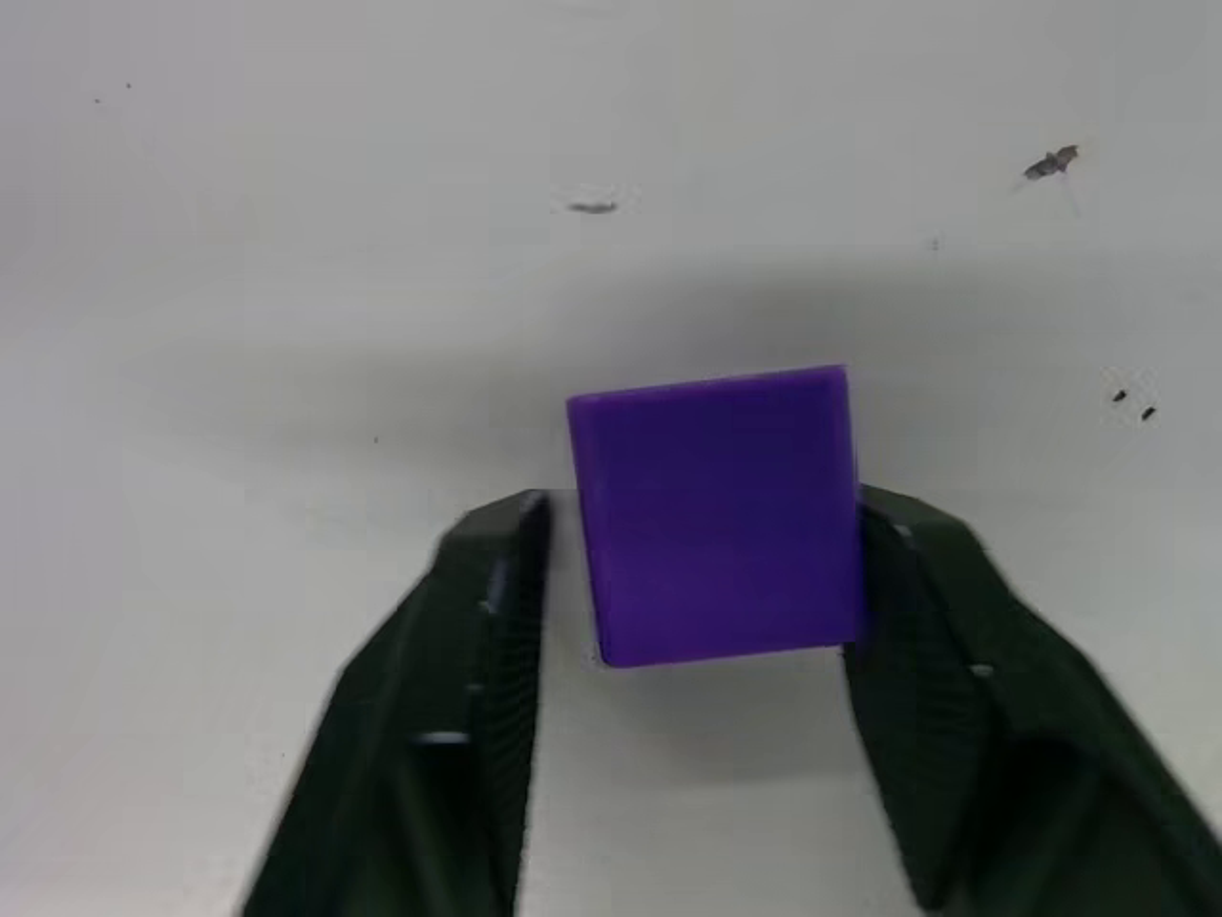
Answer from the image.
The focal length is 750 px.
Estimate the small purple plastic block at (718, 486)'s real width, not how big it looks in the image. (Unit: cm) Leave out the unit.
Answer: 2.9
